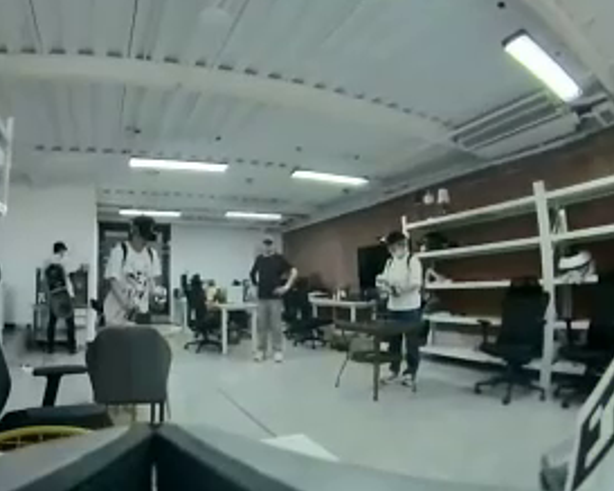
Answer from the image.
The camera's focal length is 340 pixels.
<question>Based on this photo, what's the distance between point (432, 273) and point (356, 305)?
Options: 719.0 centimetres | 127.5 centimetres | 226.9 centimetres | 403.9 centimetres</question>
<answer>127.5 centimetres</answer>
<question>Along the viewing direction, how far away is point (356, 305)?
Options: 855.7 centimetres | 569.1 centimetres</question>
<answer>569.1 centimetres</answer>
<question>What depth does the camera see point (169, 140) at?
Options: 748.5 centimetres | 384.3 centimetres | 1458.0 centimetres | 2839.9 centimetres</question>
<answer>384.3 centimetres</answer>
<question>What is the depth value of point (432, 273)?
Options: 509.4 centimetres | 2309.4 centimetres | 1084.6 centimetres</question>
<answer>509.4 centimetres</answer>
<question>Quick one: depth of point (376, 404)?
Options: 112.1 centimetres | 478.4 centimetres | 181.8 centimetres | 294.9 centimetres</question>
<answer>294.9 centimetres</answer>
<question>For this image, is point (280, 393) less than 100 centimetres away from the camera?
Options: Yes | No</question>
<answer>No</answer>
